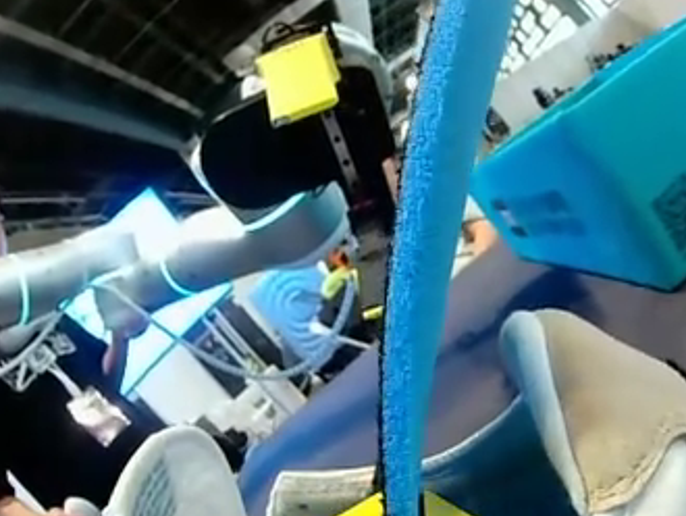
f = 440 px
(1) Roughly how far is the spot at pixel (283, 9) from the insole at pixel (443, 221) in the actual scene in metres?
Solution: 7.444 metres
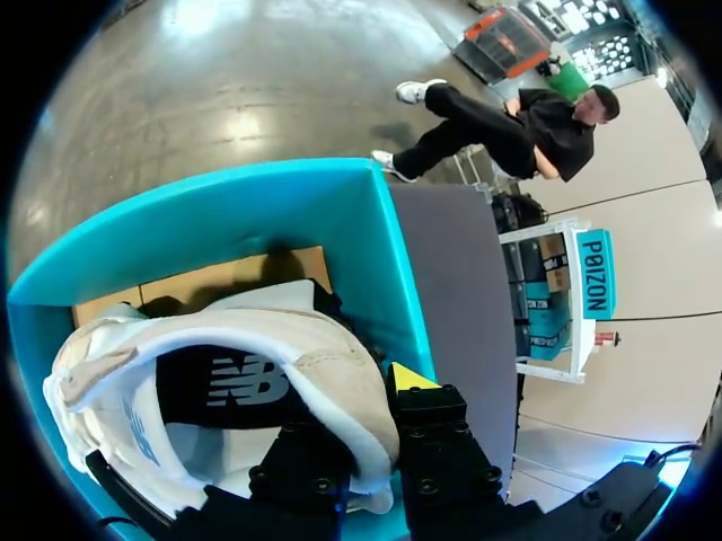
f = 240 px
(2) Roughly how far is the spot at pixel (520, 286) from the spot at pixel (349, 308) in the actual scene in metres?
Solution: 1.214 metres
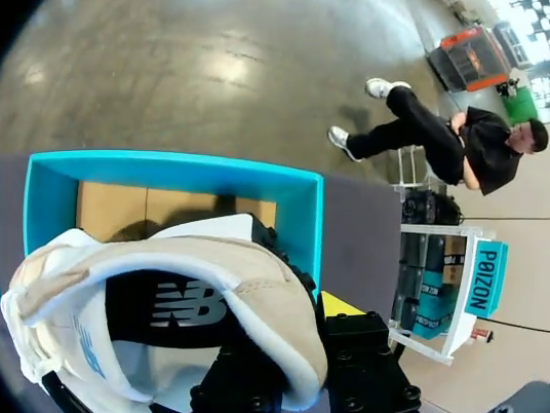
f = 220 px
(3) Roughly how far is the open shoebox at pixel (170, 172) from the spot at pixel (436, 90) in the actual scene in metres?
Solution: 3.141 metres
